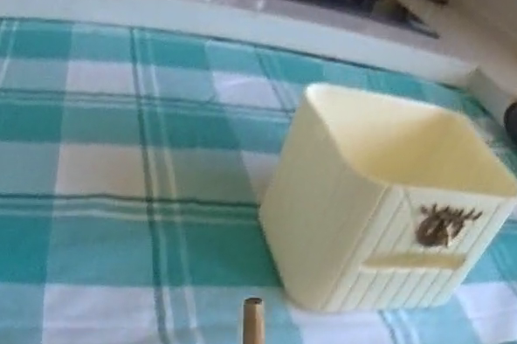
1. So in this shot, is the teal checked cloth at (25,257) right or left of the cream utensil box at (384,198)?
left
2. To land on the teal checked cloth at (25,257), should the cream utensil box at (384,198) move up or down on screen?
down
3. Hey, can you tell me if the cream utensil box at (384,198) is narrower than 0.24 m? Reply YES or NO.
YES
